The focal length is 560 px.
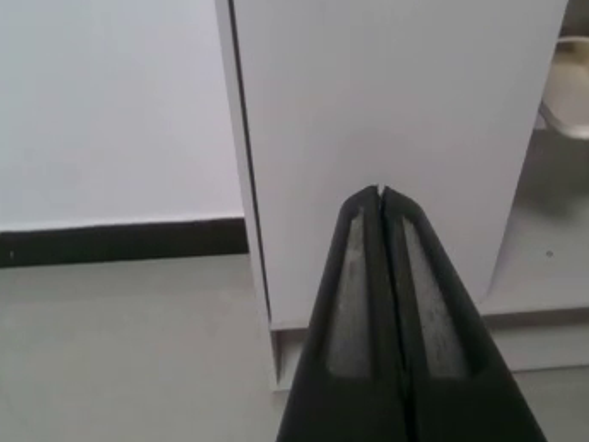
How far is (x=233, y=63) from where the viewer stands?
14.18 inches

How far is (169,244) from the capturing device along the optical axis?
0.750 meters

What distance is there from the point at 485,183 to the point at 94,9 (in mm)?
417

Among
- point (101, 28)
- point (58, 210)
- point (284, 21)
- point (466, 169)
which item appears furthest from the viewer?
point (58, 210)

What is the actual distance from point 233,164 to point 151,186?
106mm

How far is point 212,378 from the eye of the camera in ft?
2.126

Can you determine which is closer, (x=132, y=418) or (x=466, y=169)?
(x=466, y=169)

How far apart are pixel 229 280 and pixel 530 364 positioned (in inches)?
15.22

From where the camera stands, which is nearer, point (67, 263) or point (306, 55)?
point (306, 55)

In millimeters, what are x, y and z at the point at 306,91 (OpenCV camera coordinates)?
(8, -88, 378)

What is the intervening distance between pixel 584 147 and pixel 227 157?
0.453m

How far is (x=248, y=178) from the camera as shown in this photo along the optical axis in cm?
42.0

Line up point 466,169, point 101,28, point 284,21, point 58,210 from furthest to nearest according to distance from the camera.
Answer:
point 58,210, point 101,28, point 466,169, point 284,21

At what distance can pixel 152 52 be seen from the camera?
59.9cm

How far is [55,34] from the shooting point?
58.6 centimetres

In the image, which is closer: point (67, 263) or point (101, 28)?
point (101, 28)

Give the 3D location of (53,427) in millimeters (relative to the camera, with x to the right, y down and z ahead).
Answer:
(-259, 223, 615)

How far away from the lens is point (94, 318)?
0.708 meters

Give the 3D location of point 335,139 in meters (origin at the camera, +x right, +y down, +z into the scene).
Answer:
(0.030, -0.060, 0.404)

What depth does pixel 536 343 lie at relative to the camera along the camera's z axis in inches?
25.58

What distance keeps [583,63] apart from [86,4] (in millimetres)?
484

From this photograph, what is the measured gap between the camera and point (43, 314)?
28.13 inches

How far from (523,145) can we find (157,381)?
1.542ft
